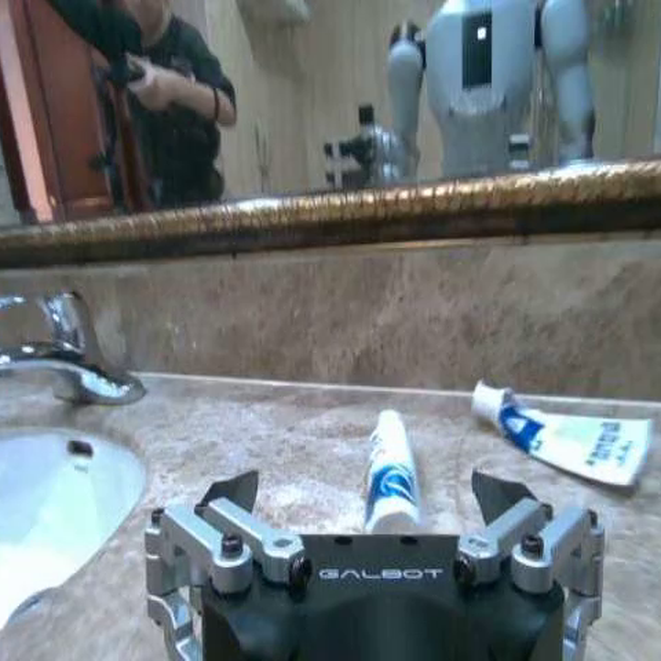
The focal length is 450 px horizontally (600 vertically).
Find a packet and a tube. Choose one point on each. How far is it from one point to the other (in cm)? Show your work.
Packet: at (574, 438), depth ≈ 38.4 cm
Tube: at (389, 467), depth ≈ 33.0 cm
Gap across the image ≈ 16.6 cm
Depth gap = 38.4 - 33.0 = 5.4 cm
Distance = √(gap across the image² + depth gap²) = √(16.6² + 5.4²) = 17.5 cm
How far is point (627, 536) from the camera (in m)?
0.31
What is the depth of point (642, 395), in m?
0.44
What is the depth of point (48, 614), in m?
0.30
